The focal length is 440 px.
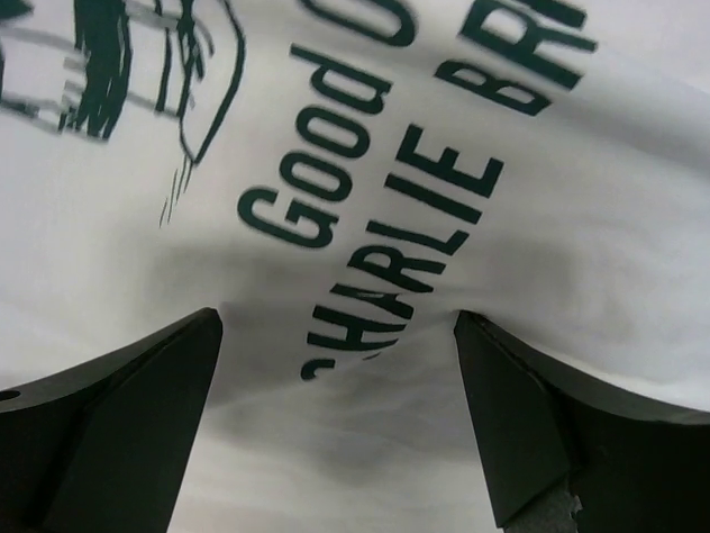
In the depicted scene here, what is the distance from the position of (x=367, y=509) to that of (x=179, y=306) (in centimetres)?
11.2

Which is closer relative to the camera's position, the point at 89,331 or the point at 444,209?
the point at 444,209

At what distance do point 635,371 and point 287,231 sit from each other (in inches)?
4.93

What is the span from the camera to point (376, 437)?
16.5 centimetres

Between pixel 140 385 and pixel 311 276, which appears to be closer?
pixel 140 385

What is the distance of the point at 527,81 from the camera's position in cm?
11.9

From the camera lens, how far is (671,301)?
0.137 metres

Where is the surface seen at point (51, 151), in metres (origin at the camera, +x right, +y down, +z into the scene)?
(-0.097, -0.037, 0.139)

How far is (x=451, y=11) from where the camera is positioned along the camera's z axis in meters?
0.116

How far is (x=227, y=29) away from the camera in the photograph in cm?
12.2

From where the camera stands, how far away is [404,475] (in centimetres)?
17.0

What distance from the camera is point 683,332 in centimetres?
14.0

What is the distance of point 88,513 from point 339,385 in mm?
91

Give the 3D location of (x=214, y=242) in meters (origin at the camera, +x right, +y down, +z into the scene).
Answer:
(-0.046, -0.008, 0.145)

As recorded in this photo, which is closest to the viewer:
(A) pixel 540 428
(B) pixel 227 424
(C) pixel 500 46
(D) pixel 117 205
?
(A) pixel 540 428

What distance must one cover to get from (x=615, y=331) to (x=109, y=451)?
145 mm

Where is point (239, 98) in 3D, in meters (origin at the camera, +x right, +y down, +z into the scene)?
(-0.034, -0.049, 0.128)

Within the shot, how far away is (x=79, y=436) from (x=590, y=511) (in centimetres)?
8.5

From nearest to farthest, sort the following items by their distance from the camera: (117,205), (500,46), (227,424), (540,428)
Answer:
(540,428) < (500,46) < (117,205) < (227,424)

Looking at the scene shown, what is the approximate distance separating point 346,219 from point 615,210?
0.262 feet

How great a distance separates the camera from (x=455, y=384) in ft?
0.505

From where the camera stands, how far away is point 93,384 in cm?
8.2

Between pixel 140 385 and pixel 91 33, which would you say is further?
pixel 91 33
